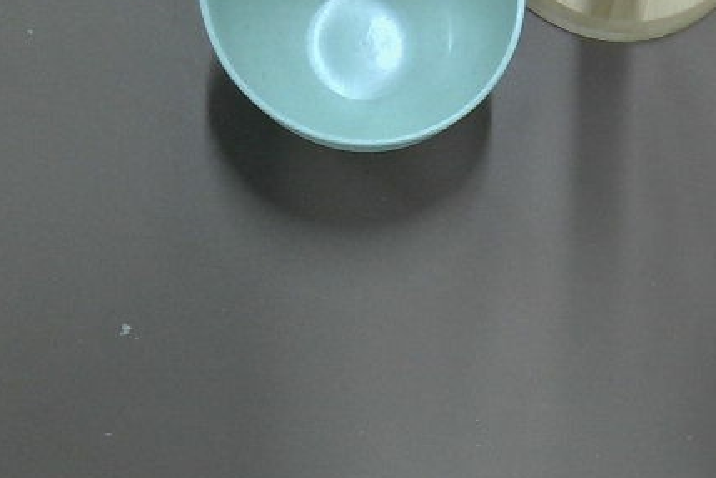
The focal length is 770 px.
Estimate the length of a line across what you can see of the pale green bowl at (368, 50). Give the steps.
True span ≈ 12.2 cm
Edges: (216, 50), (513, 50)
Span in the image = 513 − 216 = 297 px
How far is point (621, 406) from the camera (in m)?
0.378
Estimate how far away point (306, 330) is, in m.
0.366
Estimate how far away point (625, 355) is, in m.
0.379
